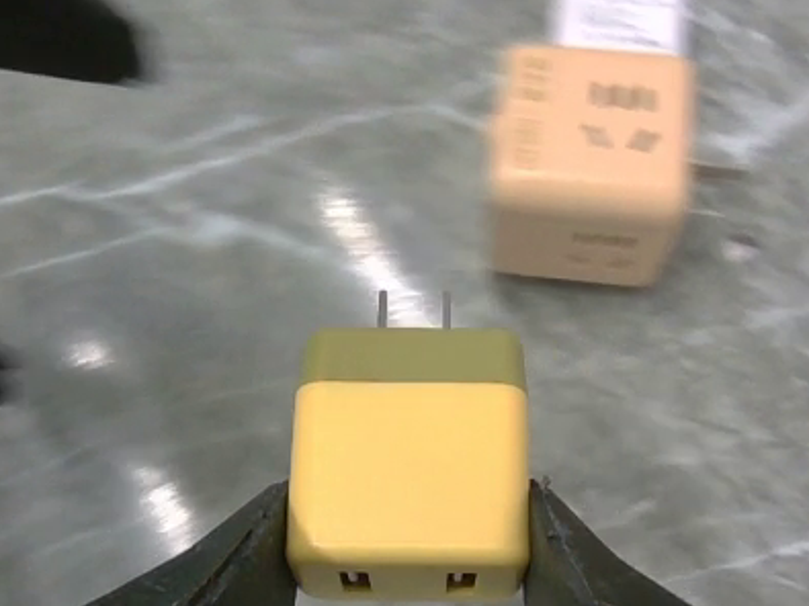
1. gripper aperture needed for the yellow plug @ (406, 467) in millimeters? Digits only.
39
2. Based on this photo, what's the distance between the yellow plug @ (406, 467) and the white plug block @ (625, 3) in millimeters? Digits only.
217
3. what depth is the orange cube adapter @ (590, 164) at
Give it in millimeters. Digits only.
229
